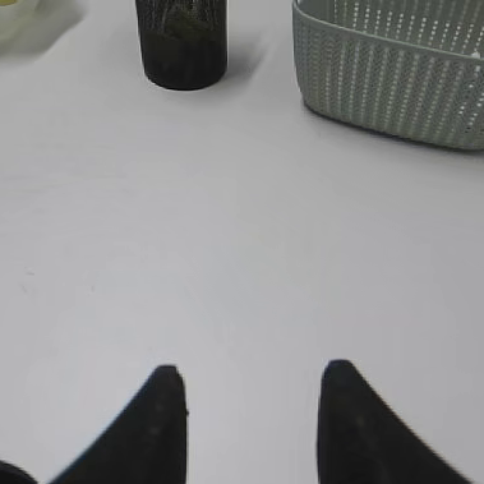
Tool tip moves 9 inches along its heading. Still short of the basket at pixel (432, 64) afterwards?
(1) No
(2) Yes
2
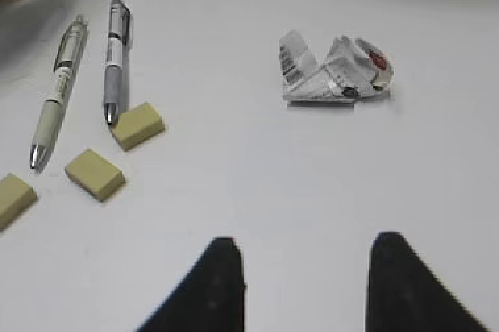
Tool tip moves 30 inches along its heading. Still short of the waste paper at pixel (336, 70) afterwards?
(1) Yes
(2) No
2
